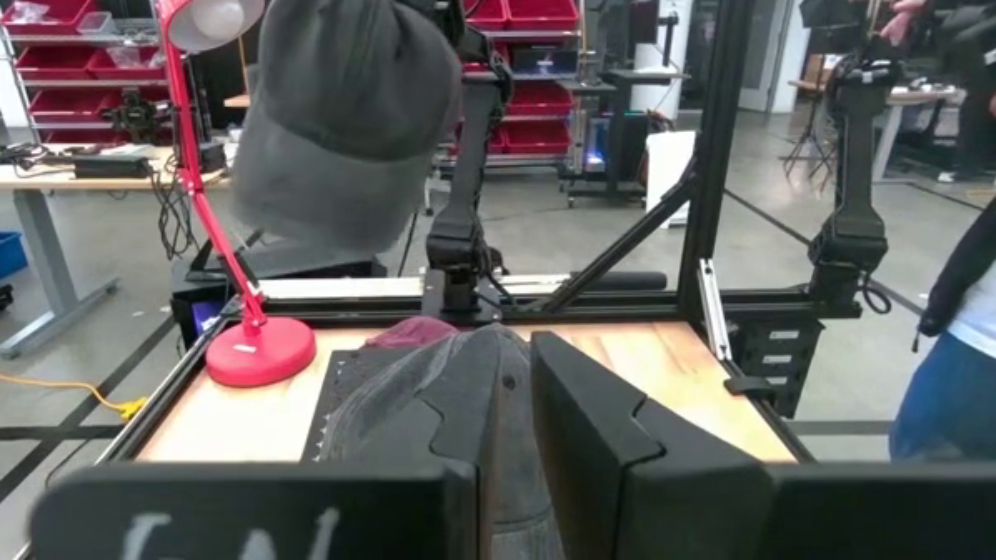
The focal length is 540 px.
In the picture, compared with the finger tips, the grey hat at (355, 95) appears higher.
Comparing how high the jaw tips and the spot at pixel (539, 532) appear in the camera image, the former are higher.
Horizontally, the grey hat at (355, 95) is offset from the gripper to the left.
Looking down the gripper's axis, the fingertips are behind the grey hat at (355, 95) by 29 cm.
